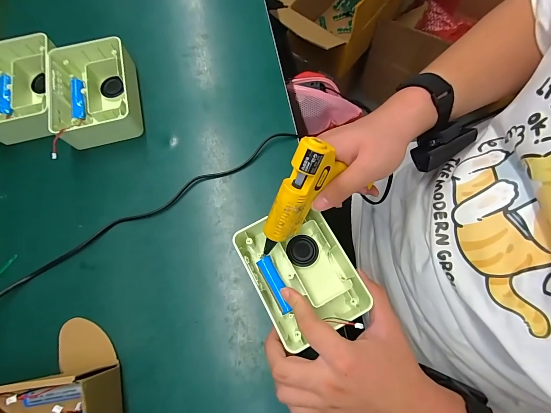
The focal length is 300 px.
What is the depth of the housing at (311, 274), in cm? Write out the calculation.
Edge pixels: (246, 226), (309, 347)
Real size ≈ 15.9 cm
Size in the image = sqrt((309 - 246)^2 + (347 - 226)^2) = 136 px
Distance from the camera = focal length * real size / size in the image = 300 * 15.9 / 136 = 35.1 cm
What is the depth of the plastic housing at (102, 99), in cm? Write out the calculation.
Edge pixels: (93, 40), (93, 147)
Real size ≈ 15.5 cm
Size in the image = 147 - 40 = 107 px
Distance from the camera = focal length * real size / size in the image = 300 * 15.5 / 107 = 43.5 cm
